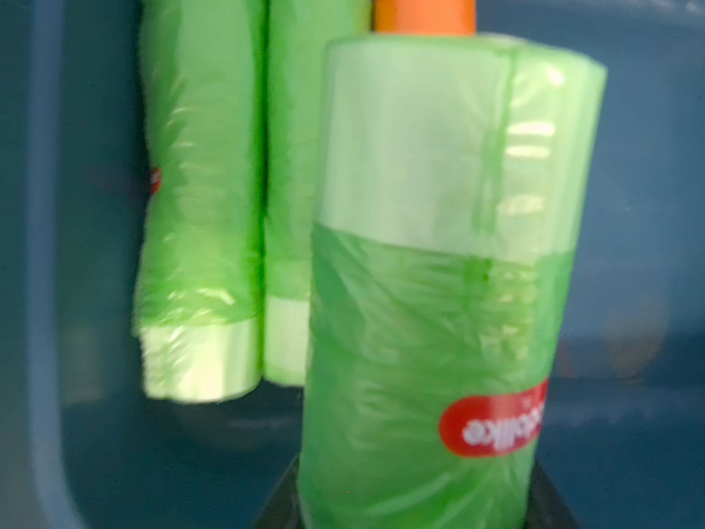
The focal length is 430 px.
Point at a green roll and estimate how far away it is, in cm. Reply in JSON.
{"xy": [437, 261], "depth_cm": 5.9}
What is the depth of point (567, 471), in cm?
19.4
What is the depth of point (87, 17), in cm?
13.1
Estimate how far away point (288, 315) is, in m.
0.16
